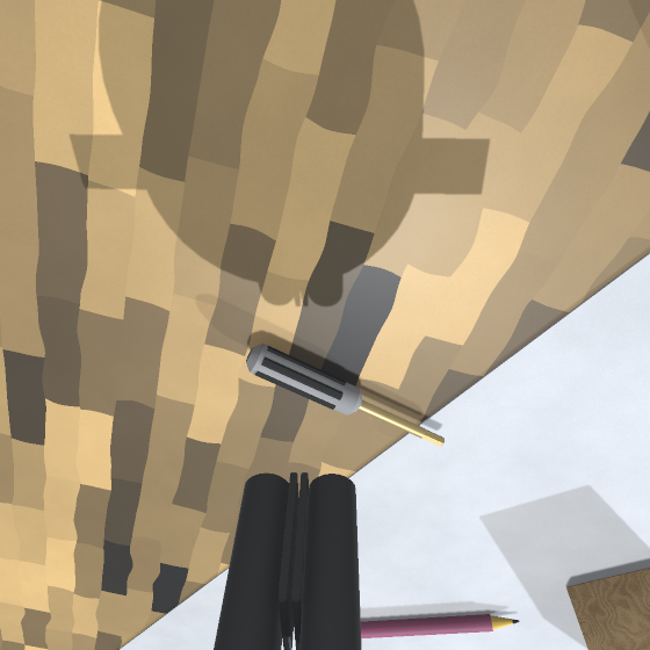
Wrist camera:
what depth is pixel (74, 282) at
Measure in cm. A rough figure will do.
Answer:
Approx. 19 centimetres.
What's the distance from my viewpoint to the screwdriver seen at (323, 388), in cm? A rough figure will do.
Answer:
Approx. 20 centimetres.
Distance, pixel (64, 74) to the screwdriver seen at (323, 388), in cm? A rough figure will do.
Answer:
Approx. 14 centimetres.
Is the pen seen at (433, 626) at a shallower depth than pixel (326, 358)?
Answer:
No.
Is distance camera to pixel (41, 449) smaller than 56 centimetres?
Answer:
Yes.
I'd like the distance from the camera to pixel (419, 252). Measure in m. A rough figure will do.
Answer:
Approx. 0.18 metres.
